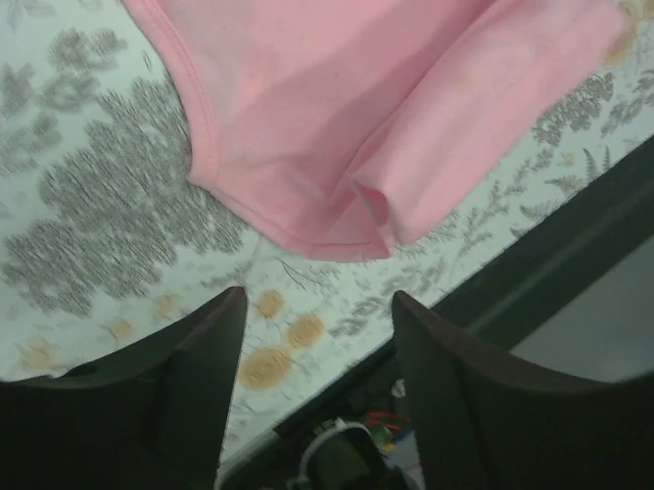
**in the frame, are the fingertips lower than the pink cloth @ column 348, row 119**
Yes.

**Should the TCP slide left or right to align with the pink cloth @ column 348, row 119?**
Right.

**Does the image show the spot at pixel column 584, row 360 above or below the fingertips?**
Below.

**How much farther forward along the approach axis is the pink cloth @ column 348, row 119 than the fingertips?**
13.3 cm.

